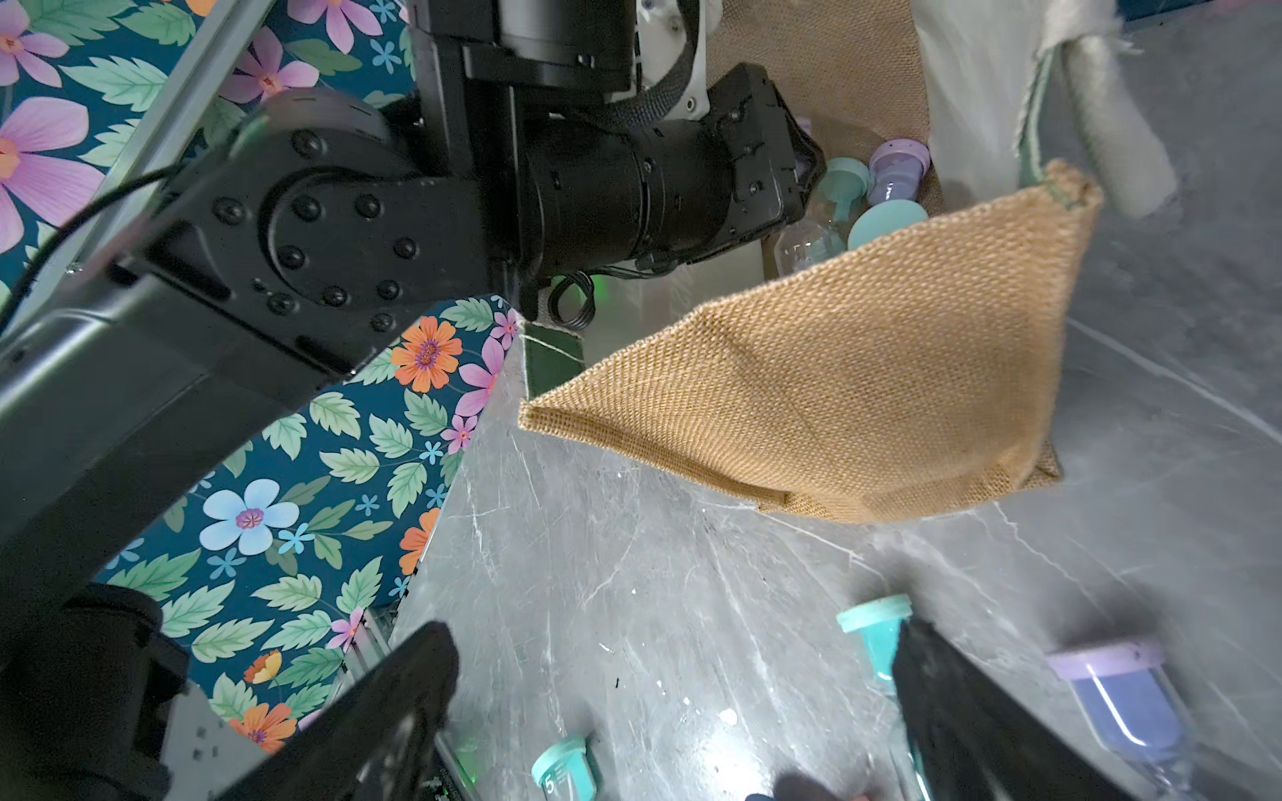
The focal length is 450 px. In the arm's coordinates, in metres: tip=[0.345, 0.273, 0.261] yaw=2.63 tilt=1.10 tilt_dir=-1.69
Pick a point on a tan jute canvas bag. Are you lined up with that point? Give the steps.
Tan jute canvas bag: pixel (848, 393)
Spot straight below the gripper: (905, 656)
Error right in the picture ~ 0.031 m (measured parallel to the ground, though from here the point appears left of the landing spot)
Error up in the picture ~ 0.083 m
Picture right, in the arm's axes = (cos(yaw), sin(yaw)) = (cos(2.63), sin(2.63)) = (-0.872, 0.490)
Picture up, in the arm's axes = (-sin(yaw), cos(yaw)) = (-0.490, -0.872)
Move = error right * picture right + error up * picture up = 0.031 * (-0.872, 0.490) + 0.083 * (-0.490, -0.872) = (-0.068, -0.057) m
Goal = tip + move = (0.345, 0.273) + (-0.068, -0.057) = (0.277, 0.216) m
Length of the move = sqrt((-0.068)**2 + (-0.057)**2) = 0.089 m
Lined up (within 0.02 m)? 0.089 >= 0.02, so no
